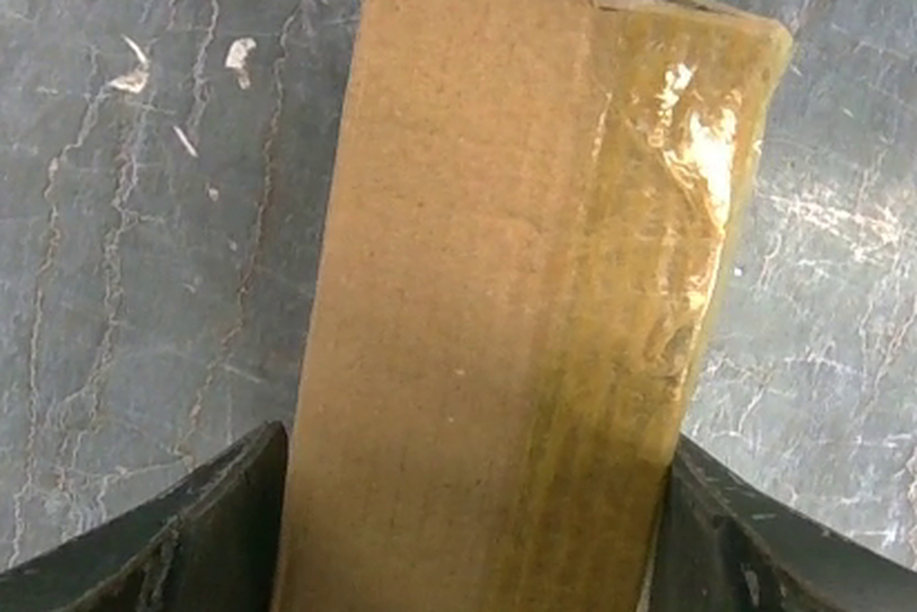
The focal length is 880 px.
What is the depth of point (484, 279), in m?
0.115
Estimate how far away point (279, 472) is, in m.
0.141
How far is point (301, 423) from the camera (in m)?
0.120
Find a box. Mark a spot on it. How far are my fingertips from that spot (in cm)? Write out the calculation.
Where the fingertips would meet: at (458, 448), depth ≈ 14.9 cm
Box: at (555, 119), depth ≈ 11.1 cm
Forward = object depth - fingertip depth = 11.1 - 14.9 = -3.8 cm
Right of the fingertips ≈ 1.3 cm
Down from the fingertips ≈ -4.7 cm
Distance = √(forward² + right² + down²) = √((-3.8)² + 1.3² + (-4.7)²) = 6.2 cm
